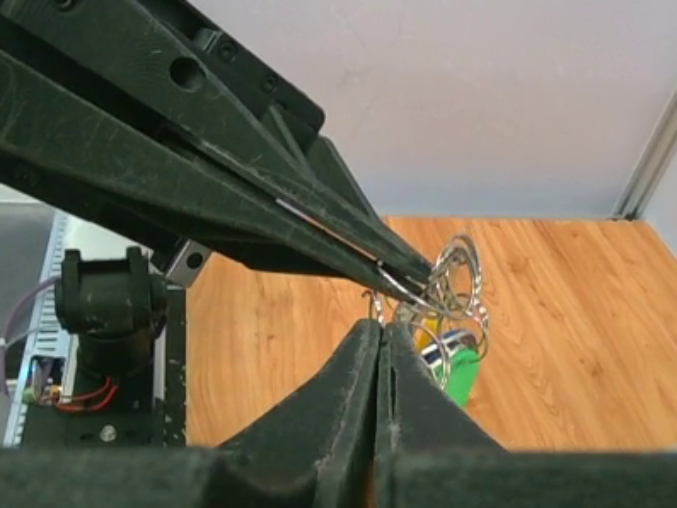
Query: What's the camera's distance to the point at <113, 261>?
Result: 57.8 centimetres
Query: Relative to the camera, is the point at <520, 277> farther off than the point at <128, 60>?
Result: yep
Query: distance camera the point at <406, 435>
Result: 8.3 centimetres
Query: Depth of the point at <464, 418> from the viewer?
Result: 8.9 centimetres
